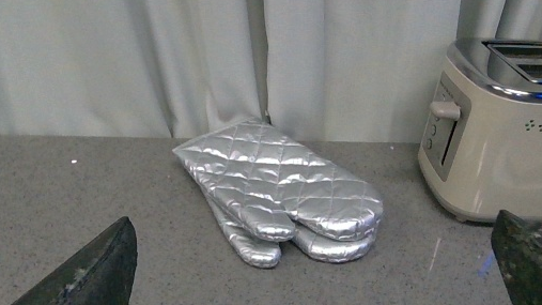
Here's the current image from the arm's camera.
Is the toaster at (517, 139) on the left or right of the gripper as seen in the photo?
right
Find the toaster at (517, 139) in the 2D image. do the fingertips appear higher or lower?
lower
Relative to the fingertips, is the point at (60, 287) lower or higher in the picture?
lower
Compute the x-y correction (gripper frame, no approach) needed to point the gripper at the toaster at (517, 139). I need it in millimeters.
right by 252, down by 148
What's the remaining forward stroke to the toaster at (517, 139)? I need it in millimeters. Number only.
311
